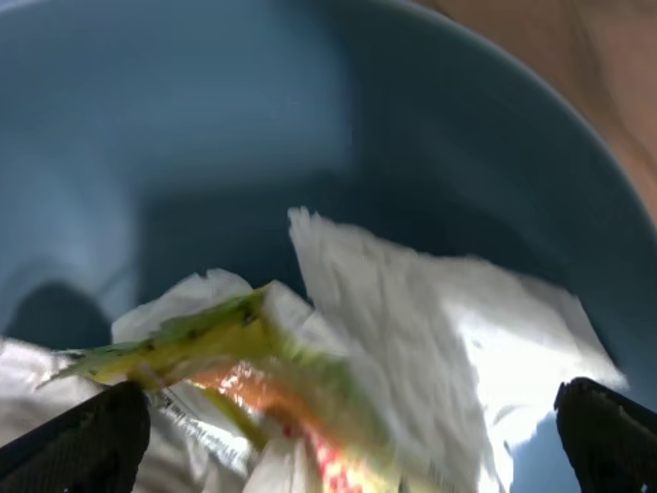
Give me the depth of point 535,337. Give it in cm. 11.5
Give me the depth of point 602,222. Give it in cm. 10.9
Give me the depth of point 408,184. Give it in cm. 12.1
Give me the depth of point 212,232. Give it in cm. 12.0
